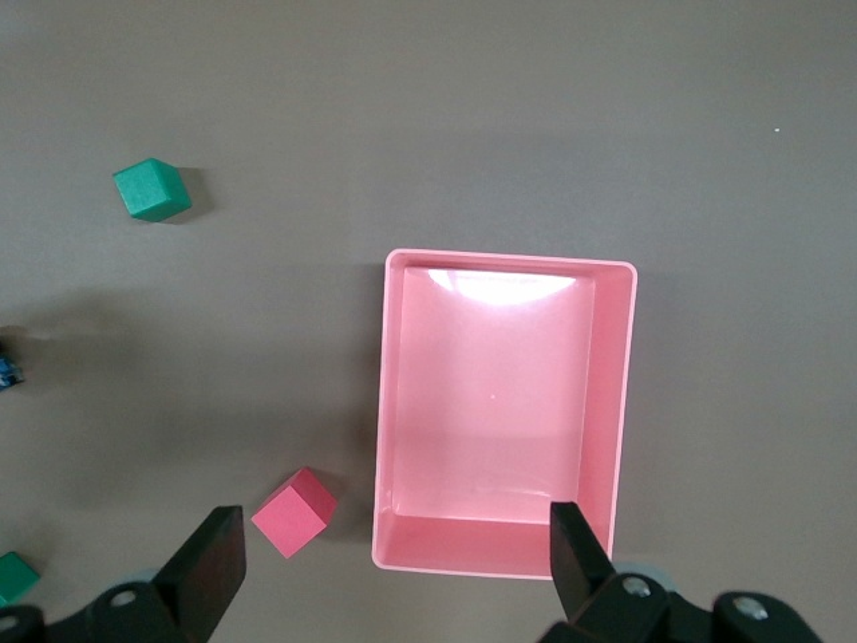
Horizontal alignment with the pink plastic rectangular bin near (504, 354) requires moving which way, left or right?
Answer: right
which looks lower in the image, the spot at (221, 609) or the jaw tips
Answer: the spot at (221, 609)
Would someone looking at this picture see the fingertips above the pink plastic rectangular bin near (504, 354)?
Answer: no
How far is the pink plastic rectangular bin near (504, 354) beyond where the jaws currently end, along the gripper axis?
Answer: around 0.430m
